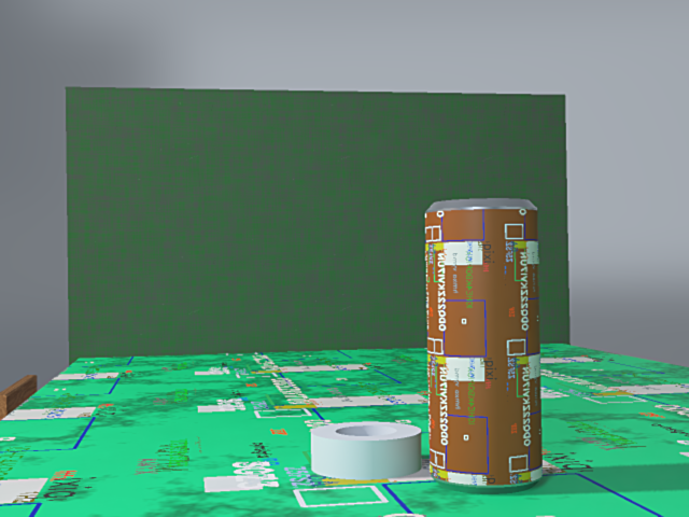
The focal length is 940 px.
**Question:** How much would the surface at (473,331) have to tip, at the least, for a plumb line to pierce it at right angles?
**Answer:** 90 deg.

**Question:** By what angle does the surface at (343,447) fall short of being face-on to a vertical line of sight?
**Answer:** 90 deg.

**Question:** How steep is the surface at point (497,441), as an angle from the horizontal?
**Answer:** 90 deg.

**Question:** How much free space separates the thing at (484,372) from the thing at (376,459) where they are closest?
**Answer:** 14 millimetres.

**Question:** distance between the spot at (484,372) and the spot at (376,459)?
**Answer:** 77 millimetres.

